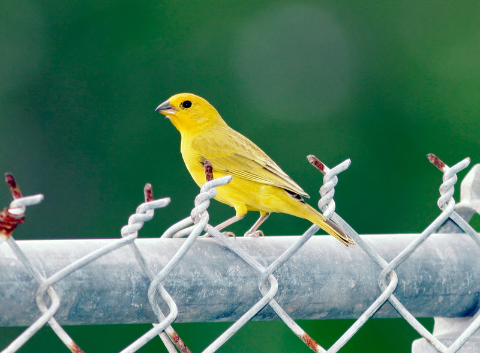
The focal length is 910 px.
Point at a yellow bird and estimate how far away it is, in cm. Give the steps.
Location: (240, 165)
Endpoints: (161, 104), (353, 244)
Apparent size = sqrt((353 - 161)**2 + (244 - 104)**2) = 238 px
Real size ~ 13.2 cm
Depth = focal length * real size / apparent size = 910 * 13.2 / 238 = 50.5 cm
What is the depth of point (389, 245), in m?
0.341
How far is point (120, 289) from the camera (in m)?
0.300
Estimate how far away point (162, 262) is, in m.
0.307
